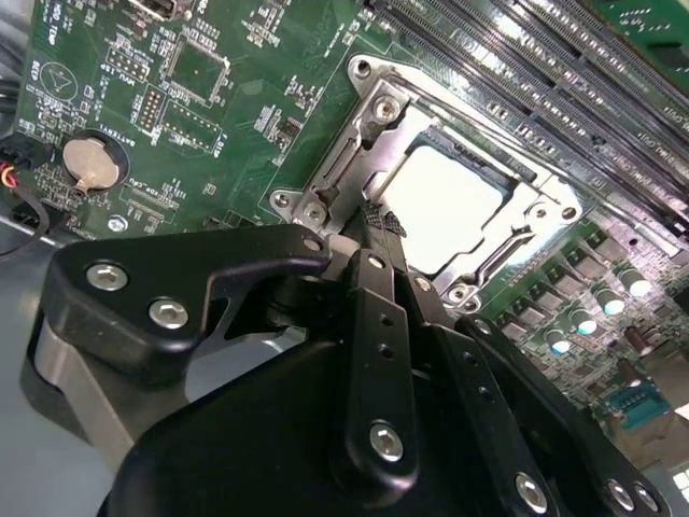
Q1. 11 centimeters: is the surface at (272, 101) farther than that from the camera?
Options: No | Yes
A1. Yes

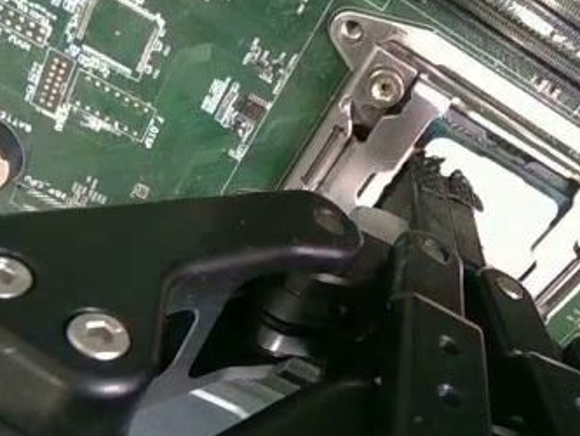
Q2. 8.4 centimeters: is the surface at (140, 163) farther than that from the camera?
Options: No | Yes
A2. Yes

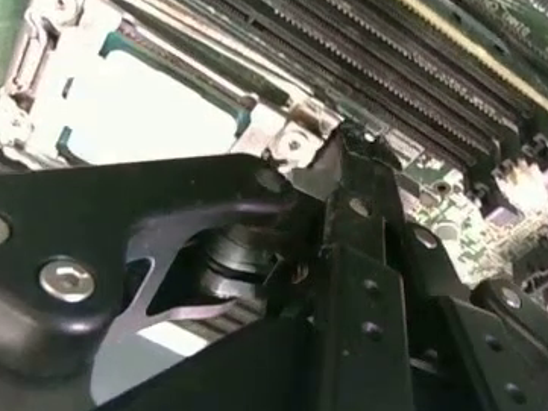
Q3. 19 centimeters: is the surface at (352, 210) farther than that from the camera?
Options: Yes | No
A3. No

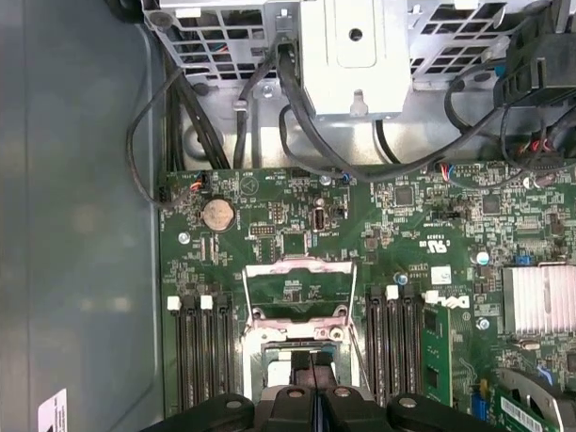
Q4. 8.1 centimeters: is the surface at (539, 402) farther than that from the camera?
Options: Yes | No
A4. Yes

